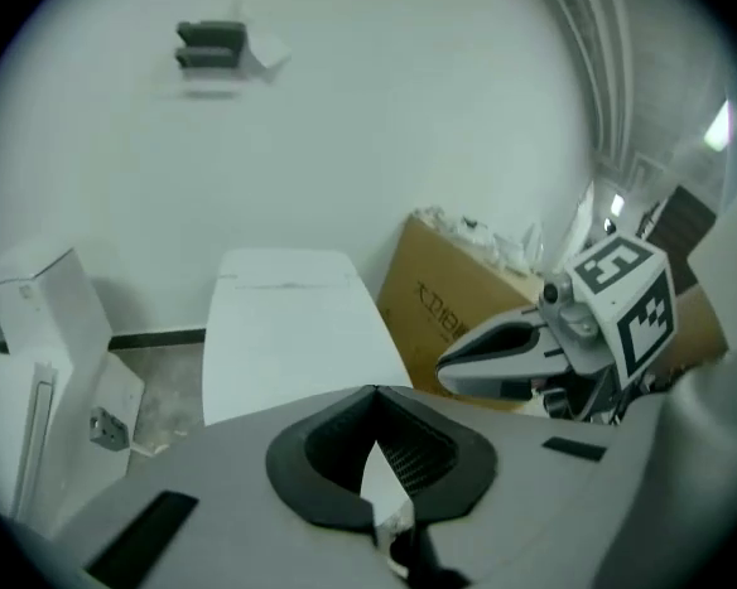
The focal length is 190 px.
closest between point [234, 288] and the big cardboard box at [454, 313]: point [234, 288]
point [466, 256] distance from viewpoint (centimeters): 61
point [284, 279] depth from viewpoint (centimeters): 50
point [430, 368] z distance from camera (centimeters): 76
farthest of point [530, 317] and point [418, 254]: point [418, 254]
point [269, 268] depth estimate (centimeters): 52
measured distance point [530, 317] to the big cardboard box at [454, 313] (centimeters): 53
